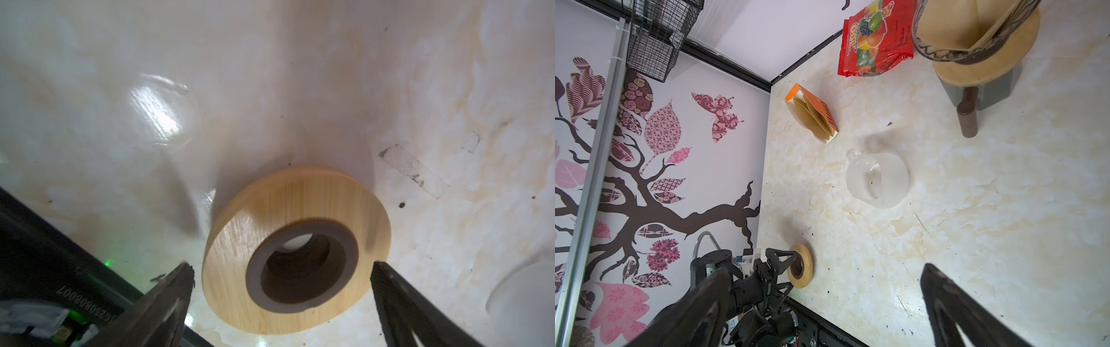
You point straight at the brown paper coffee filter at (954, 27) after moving 6 inches right and 5 inches up.
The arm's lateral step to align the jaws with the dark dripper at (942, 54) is 5 inches right.
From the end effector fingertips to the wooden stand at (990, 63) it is 11 inches.
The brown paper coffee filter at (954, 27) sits 9 inches from the camera.
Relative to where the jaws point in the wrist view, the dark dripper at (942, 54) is 4 inches up.
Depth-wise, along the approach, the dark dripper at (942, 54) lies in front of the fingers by 6 inches.
